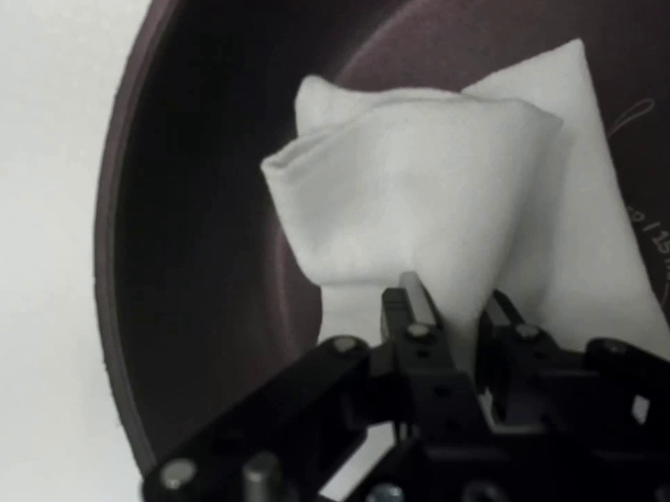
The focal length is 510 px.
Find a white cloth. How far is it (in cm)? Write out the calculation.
Location: (448, 185)
Edges: (292, 247), (622, 202)
Size in pixels = sqrt((622 - 292)^2 + (247 - 202)^2) = 333 px
Physical size ≈ 10.6 cm
Distance = focal length * physical size / size in pixels = 510 * 10.6 / 333 = 16.2 cm
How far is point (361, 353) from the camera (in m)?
0.12
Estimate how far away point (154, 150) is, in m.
0.16
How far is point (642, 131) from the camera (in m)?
0.17
